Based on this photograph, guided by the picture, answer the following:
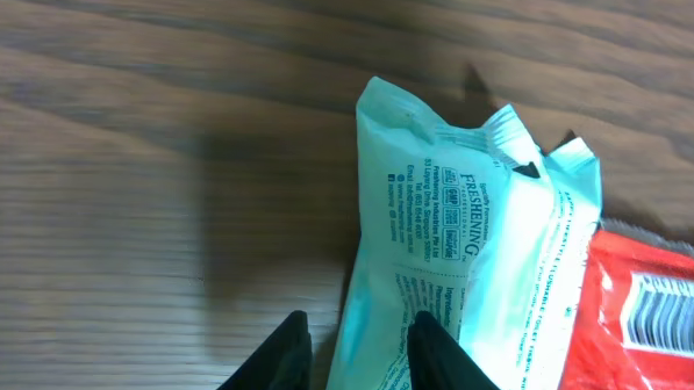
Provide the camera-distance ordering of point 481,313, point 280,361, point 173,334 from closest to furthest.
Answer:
point 280,361 < point 481,313 < point 173,334

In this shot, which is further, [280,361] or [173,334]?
[173,334]

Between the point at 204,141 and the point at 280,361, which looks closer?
the point at 280,361

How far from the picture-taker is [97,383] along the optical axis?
0.115 m

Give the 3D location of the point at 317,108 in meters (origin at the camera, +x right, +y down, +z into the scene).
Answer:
(-0.009, -0.027, 0.117)

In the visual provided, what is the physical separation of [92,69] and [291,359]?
0.099m

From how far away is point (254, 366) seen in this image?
6.6 centimetres

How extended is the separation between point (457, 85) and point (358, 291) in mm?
72

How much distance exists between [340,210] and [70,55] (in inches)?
3.53

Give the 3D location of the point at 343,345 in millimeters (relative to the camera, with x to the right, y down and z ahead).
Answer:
(-1, 44, 111)

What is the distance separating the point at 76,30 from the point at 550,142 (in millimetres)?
149

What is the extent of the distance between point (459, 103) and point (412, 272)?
5.8 centimetres

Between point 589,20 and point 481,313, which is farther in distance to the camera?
point 589,20

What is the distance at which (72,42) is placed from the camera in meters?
0.109

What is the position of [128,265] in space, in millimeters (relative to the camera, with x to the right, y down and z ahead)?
(-65, 21, 114)

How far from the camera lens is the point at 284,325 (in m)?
0.083

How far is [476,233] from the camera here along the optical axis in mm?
93

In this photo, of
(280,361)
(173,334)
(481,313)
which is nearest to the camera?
(280,361)

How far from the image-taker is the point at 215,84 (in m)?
0.113

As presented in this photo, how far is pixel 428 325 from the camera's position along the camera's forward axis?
81 mm

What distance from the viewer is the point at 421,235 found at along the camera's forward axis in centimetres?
9.6

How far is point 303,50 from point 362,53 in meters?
0.018

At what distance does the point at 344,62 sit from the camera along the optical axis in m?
0.117
